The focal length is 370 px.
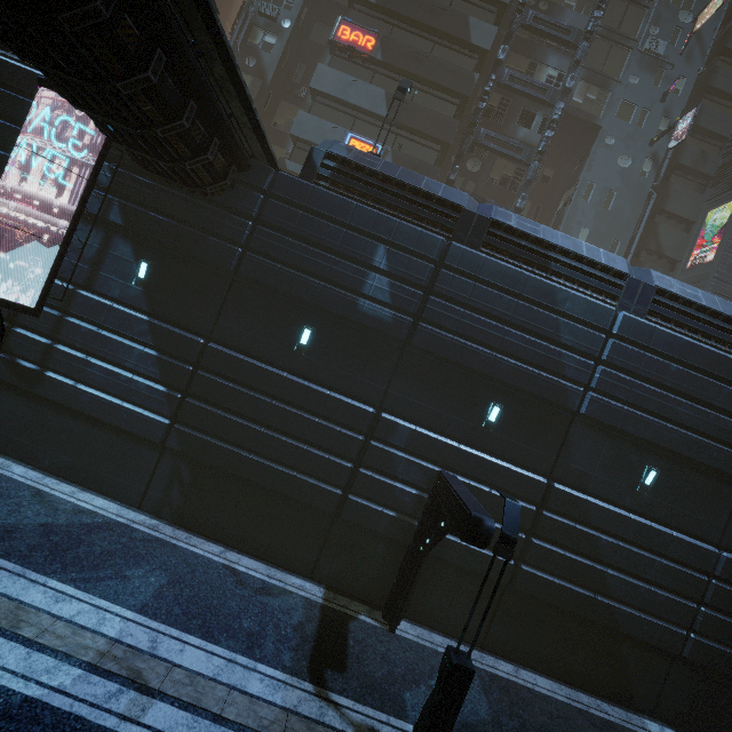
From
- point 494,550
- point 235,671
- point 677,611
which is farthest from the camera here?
point 677,611

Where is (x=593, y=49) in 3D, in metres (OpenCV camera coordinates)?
(15.38, -21.43, 24.80)

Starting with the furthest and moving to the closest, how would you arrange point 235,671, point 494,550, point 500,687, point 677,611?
1. point 677,611
2. point 500,687
3. point 235,671
4. point 494,550

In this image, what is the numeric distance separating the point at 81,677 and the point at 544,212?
114 feet

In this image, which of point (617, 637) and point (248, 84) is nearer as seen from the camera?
point (617, 637)

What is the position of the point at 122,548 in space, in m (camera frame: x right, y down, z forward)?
(-6.63, 4.98, 9.98)

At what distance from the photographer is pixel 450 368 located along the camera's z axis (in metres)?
12.0

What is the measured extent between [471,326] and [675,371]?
266 inches

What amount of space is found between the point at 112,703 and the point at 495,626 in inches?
418

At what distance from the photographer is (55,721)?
19.0ft

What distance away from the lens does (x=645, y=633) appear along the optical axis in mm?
11758

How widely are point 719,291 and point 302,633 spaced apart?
2991cm

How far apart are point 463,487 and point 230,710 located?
23.3ft

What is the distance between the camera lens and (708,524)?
12.0 m

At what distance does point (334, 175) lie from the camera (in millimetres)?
12242

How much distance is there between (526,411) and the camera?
1200 cm

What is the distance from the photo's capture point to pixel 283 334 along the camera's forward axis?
11961mm

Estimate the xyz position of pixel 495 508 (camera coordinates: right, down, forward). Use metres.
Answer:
(4.17, 4.57, 11.75)

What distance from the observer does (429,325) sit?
12000 millimetres

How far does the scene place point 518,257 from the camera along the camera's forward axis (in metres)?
12.4

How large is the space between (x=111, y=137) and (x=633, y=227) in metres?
29.0

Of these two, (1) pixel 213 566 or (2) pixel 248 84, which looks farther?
(2) pixel 248 84

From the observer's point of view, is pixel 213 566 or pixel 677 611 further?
pixel 677 611
